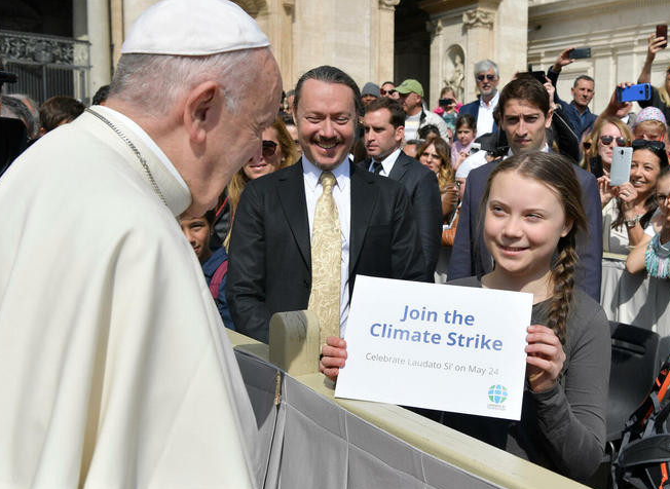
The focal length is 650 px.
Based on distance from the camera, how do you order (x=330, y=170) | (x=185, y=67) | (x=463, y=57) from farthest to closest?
(x=463, y=57) > (x=330, y=170) > (x=185, y=67)

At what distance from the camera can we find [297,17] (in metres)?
15.7

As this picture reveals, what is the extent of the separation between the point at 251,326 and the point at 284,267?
15.2 inches

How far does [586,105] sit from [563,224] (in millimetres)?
7604

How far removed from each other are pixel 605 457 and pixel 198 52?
8.67 feet

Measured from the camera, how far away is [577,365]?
2.08 metres

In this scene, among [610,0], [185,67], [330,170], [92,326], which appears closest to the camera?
[92,326]

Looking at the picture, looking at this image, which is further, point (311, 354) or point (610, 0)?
point (610, 0)

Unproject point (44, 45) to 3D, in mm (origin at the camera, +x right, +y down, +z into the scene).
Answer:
(-5823, -3988, 13055)

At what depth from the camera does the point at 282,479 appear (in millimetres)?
2163

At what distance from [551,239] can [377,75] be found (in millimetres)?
15521

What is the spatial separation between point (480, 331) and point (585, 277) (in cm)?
187

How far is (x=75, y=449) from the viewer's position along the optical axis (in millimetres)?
1114

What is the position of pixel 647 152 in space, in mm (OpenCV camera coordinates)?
(2530, -744, 5290)

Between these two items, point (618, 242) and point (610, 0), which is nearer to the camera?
point (618, 242)

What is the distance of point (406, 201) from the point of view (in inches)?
143

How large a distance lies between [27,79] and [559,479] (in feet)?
46.1

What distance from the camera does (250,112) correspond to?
1523 mm

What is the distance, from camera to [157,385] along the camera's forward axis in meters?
1.19

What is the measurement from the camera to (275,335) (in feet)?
6.96

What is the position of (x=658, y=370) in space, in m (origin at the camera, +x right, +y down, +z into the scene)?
(1.85, 0.72, 3.75)

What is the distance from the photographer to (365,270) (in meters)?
3.40

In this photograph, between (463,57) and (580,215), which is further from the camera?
(463,57)
